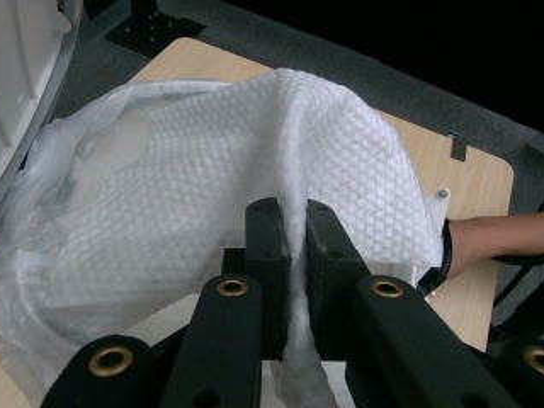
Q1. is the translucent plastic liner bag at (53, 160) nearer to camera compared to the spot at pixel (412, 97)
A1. Yes.

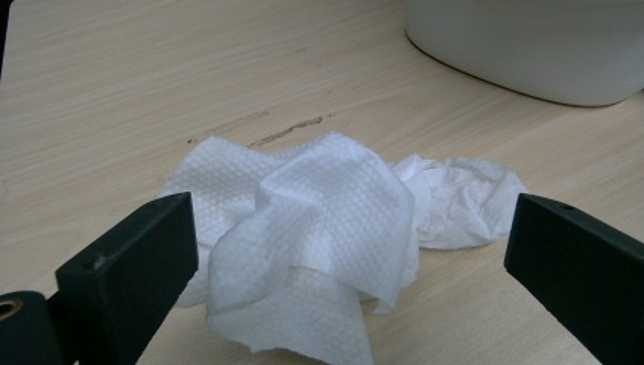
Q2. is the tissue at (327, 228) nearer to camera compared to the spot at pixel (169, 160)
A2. Yes.

